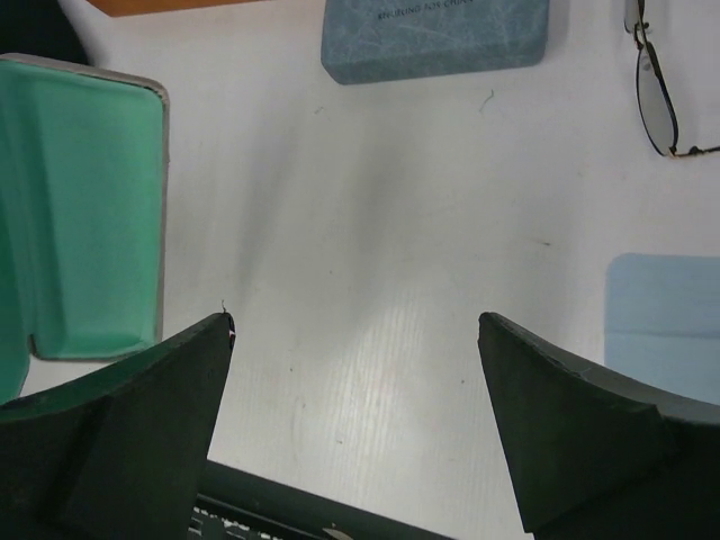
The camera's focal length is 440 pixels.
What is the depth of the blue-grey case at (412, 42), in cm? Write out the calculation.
True size ≈ 15.8 cm
Endpoints: (322, 42), (546, 42)
Size in pixels = 546 - 322 = 224 px
Distance from the camera = focal length · true size / size in pixels = 440 · 15.8 / 224 = 31.0 cm
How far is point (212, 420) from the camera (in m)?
0.129
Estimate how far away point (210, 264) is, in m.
0.393
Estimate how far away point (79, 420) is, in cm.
6.8
